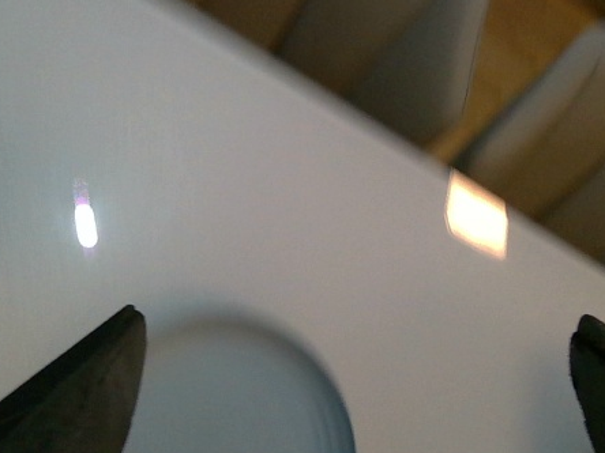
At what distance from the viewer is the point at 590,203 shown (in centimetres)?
82.1

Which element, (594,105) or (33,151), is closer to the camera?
(33,151)

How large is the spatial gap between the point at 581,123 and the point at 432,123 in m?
0.228

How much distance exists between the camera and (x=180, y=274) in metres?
0.475

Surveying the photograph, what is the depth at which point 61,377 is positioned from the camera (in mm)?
78

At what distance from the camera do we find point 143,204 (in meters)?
0.500

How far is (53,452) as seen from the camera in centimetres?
7.2

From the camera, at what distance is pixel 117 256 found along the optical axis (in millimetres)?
461

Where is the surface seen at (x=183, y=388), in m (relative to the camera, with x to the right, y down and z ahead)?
(-0.090, 0.123, 0.415)

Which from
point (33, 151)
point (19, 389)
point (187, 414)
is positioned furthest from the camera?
point (33, 151)

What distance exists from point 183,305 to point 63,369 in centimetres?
38.7

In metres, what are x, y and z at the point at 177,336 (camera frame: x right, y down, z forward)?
(-0.100, 0.089, 0.440)

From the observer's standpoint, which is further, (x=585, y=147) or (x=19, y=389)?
(x=585, y=147)

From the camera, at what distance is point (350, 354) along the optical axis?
0.499 m

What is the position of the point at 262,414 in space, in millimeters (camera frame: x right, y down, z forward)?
(-31, 147, 429)

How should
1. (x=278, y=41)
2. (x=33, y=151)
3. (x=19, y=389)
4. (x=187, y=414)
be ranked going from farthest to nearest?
1. (x=278, y=41)
2. (x=33, y=151)
3. (x=187, y=414)
4. (x=19, y=389)

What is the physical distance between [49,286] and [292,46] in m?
0.472

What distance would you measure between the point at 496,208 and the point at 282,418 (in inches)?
18.18

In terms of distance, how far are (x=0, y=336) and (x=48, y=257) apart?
71 mm

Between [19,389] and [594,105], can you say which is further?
[594,105]

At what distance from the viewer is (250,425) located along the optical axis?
419 mm

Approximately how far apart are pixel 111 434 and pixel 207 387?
0.350 metres

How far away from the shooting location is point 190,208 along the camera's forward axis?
51.9cm
